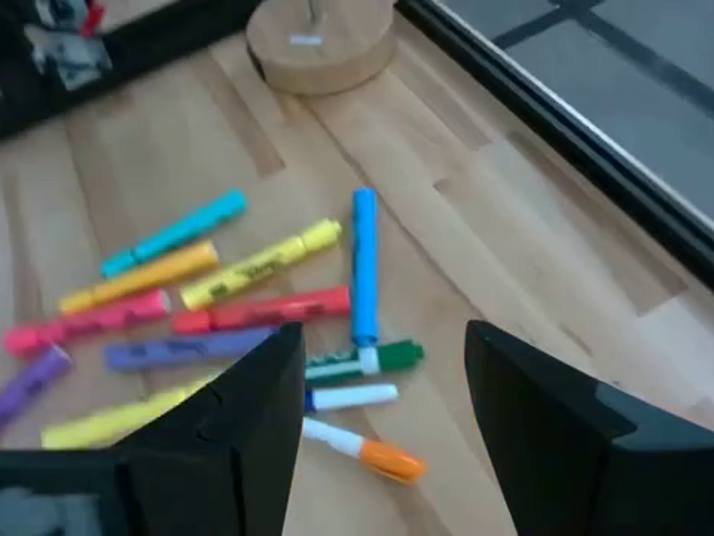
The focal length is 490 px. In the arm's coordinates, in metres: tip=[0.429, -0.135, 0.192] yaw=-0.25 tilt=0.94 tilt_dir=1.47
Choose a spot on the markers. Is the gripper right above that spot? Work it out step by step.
Markers: pixel (225, 276)
Spot straight below the gripper: (435, 486)
Error right in the picture ≈ -0.132 m
Error up in the picture ≈ 0.134 m
Picture right, in the arm's axes = (cos(yaw), sin(yaw)) = (cos(-0.25), sin(-0.25)) = (0.969, -0.247)
Picture up, in the arm's axes = (-sin(yaw), cos(yaw)) = (0.247, 0.969)
Move = error right × picture right + error up × picture up = -0.132 × (0.969, -0.247) + 0.134 × (0.247, 0.969) = (-0.095, 0.162) m
Target = tip + move = (0.429, -0.135) + (-0.095, 0.162) = (0.334, 0.027) m
Distance to move = √((-0.095)² + 0.162²) = 0.188 m
Lined up (within 0.02 m)? 0.188 ≥ 0.02, so no
